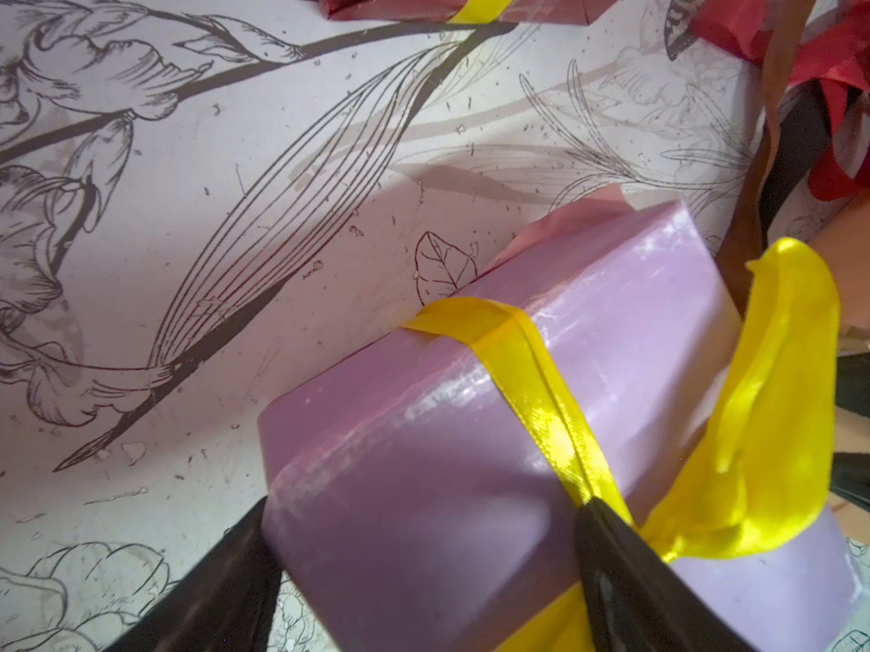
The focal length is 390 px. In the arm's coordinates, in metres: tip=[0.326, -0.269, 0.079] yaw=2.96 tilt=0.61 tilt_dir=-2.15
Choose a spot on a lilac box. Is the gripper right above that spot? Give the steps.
Lilac box: at (419, 511)
Where the gripper would land: (434, 518)
Offset right in the image: about -0.007 m
Offset up in the image: about 0.008 m
Image right, in the arm's axes = (cos(yaw), sin(yaw)) = (cos(2.96), sin(2.96)) = (-0.984, 0.181)
Image up, in the arm's axes = (-sin(yaw), cos(yaw)) = (-0.181, -0.984)
Move = offset right * image right + offset up * image up = -0.007 * (-0.984, 0.181) + 0.008 * (-0.181, -0.984) = (0.005, -0.009) m
Goal = tip + move = (0.326, -0.269) + (0.005, -0.009) = (0.331, -0.278) m
Length of the move = sqrt(0.005^2 + (-0.009)^2) = 0.010 m
Lined up (within 0.02 m)? 0.010 < 0.02, so yes
